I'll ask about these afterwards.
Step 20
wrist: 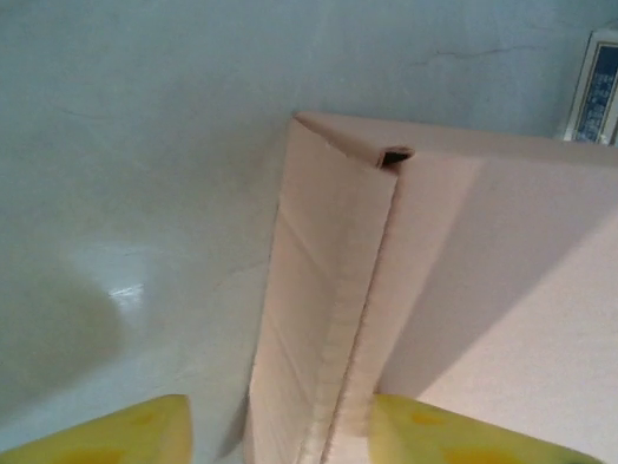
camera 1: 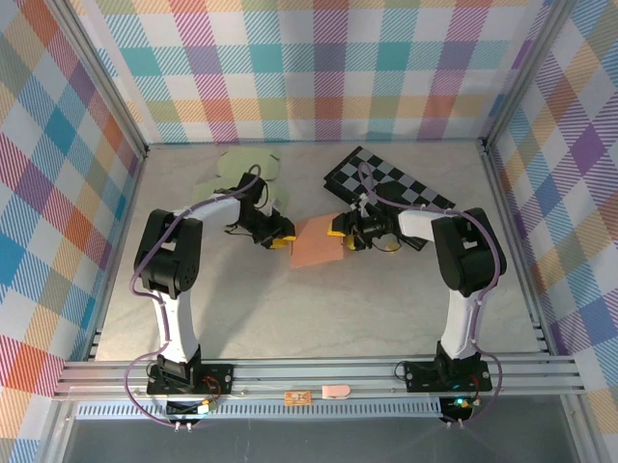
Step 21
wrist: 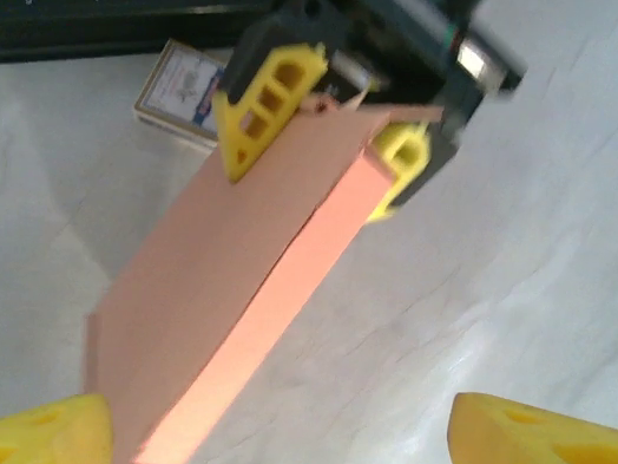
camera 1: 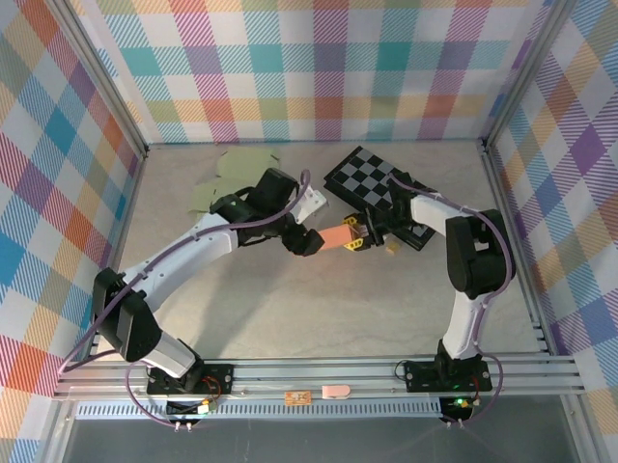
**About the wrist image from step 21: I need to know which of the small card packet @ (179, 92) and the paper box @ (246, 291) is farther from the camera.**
the small card packet

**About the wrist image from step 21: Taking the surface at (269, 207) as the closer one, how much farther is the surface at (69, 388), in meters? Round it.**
0.10 metres

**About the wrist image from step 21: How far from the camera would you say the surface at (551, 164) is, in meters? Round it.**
0.37 metres

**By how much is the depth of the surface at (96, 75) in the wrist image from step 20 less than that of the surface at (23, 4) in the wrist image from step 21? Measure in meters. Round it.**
0.20 metres

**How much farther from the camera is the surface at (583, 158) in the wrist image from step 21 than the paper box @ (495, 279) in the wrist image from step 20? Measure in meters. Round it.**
0.29 metres

